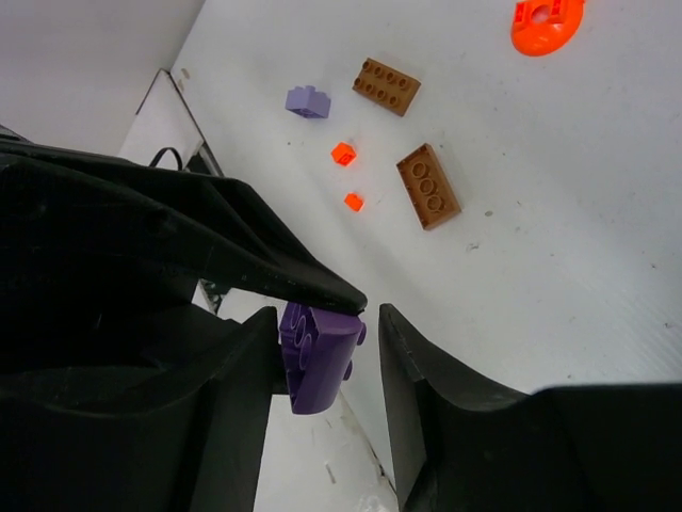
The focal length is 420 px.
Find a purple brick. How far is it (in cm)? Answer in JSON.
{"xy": [306, 101], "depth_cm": 40.3}
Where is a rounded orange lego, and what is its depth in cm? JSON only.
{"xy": [546, 24], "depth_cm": 28.5}
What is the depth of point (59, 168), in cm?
10.7
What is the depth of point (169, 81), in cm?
64.4
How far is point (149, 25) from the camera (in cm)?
59.7
